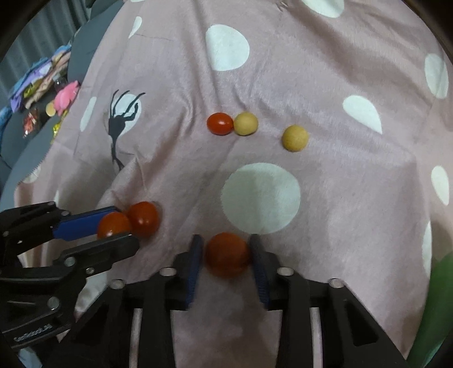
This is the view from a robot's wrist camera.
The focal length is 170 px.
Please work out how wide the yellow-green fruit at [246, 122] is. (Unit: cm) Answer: 2.6 cm
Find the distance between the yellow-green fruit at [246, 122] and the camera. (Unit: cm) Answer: 17.2 cm
